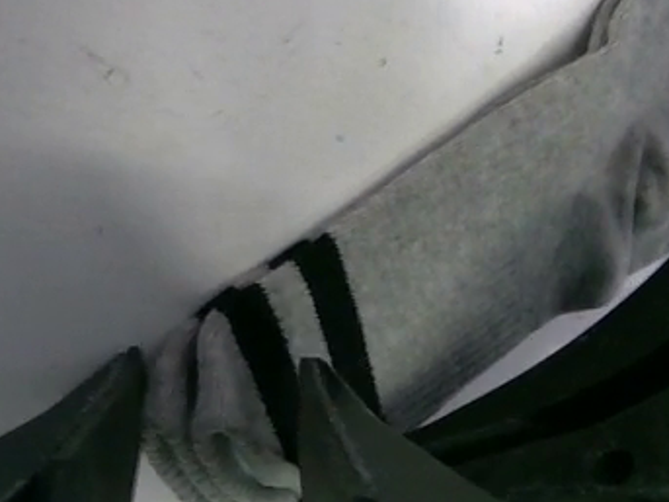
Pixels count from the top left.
Prompt: How far from the camera would you say the surface at 523,473 is, in inches?
Response: 6.4in

Prompt: How far away does the surface at 236,98 sit from the point where this was shot, in inches?
Response: 5.4in

Prompt: Please give distance of the surface at 529,247 from the surface at 285,411. Answer in inches.
Response: 3.3in

